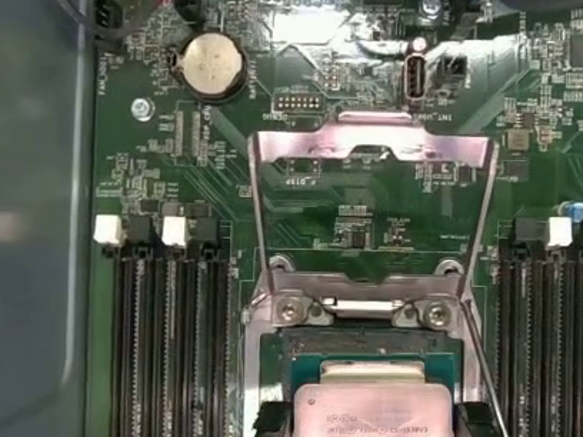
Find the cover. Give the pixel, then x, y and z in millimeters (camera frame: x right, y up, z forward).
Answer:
[295, 146], at (1, 18, 139)

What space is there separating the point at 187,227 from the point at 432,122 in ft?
0.28

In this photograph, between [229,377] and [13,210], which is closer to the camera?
[13,210]

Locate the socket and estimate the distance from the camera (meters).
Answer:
[375,350], 0.161 meters

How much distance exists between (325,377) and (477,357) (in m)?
0.05

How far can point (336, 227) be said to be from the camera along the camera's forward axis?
7.27 inches

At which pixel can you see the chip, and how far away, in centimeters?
[372, 434], 15.2 centimeters

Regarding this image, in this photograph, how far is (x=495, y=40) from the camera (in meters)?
0.18

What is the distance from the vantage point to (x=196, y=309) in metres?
0.19

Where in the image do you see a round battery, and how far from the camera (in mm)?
(210, 64), 184 mm

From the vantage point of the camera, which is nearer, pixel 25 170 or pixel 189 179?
pixel 25 170

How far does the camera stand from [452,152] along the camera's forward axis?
0.14 metres

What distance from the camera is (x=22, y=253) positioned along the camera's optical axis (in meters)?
0.16

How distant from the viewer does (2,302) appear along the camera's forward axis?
0.500 feet

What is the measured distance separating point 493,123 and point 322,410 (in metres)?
0.10

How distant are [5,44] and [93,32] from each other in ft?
0.11

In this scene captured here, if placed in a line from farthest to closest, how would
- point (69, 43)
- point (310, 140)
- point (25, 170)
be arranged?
point (69, 43) → point (25, 170) → point (310, 140)

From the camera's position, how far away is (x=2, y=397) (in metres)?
0.15

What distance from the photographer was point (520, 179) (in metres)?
0.18

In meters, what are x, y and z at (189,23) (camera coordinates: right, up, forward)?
(-0.034, 0.065, 0.191)

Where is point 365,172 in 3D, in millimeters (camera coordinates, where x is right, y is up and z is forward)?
(24, 15, 184)
